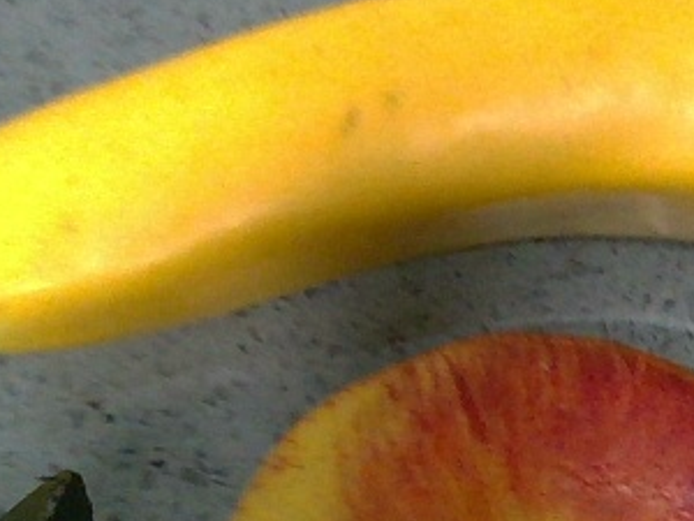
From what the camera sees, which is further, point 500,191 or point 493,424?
point 500,191

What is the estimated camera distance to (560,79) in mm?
119

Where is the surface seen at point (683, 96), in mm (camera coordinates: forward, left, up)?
(116, -43, 21)

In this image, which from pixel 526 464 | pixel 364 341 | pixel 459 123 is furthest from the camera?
pixel 364 341

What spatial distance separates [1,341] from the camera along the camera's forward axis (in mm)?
132

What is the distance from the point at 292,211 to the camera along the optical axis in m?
0.122

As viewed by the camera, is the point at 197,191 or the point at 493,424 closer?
the point at 493,424

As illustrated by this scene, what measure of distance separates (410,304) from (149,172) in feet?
0.157

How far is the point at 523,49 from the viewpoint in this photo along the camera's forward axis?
12.1cm

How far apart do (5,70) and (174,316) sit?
0.064 meters

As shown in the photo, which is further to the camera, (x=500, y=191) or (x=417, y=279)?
(x=417, y=279)

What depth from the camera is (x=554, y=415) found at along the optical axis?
77 mm

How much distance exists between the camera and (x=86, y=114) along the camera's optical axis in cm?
12.7

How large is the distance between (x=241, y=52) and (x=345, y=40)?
0.014 metres

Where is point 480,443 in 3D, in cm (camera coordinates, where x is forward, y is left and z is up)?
(7.6, -1.1, -1.5)

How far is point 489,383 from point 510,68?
5.6 centimetres

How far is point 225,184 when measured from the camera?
0.404ft

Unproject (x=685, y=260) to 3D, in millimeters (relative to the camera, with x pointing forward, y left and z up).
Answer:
(146, -54, 0)

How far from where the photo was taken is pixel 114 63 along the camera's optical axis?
6.67 inches

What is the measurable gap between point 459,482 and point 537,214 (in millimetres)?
65

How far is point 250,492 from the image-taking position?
8.3 cm

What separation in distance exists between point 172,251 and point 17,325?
2.5 cm

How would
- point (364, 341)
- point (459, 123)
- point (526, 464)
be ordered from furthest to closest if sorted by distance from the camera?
1. point (364, 341)
2. point (459, 123)
3. point (526, 464)
